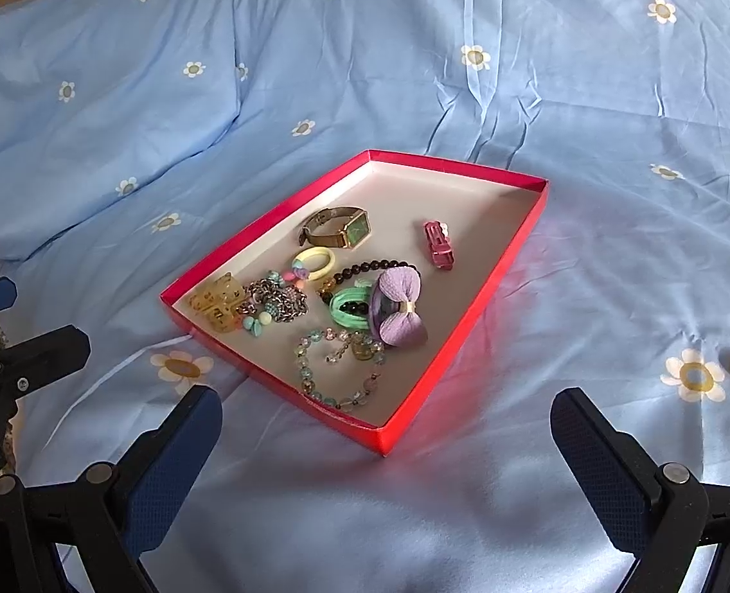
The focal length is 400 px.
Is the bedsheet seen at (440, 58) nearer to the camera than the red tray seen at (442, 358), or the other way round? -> The red tray is the nearer one.
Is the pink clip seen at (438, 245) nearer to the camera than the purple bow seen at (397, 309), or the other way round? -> The purple bow is the nearer one.
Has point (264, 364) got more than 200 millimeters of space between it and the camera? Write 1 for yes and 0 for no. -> 1
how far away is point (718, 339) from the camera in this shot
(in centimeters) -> 18.5 centimeters or so.
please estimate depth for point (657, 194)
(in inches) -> The camera is 12.5 inches from point (657, 194).
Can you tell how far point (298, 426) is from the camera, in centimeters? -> That's 20.7 centimeters.
